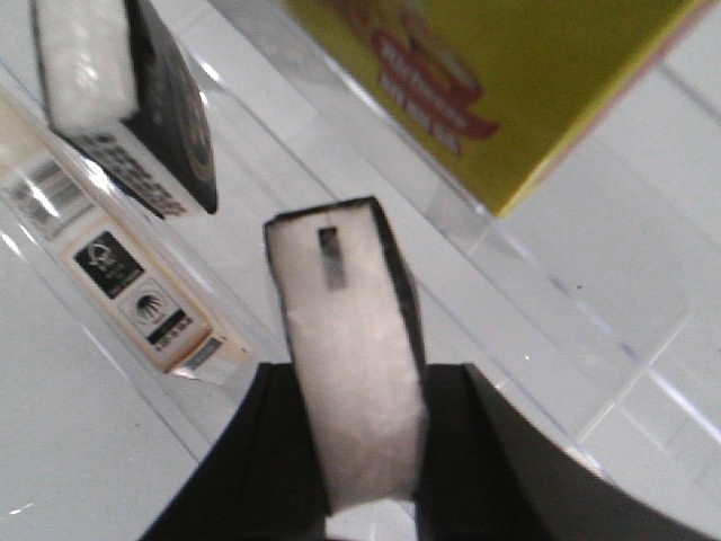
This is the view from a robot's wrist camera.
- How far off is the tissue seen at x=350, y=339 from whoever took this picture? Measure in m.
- 0.087 m
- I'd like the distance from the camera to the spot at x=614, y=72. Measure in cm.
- 7.6 cm
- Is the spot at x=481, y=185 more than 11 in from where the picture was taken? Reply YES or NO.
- NO
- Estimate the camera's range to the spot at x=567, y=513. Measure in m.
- 0.070 m
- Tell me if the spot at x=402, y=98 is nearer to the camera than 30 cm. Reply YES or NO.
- YES
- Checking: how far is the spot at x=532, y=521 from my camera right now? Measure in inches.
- 2.8 in
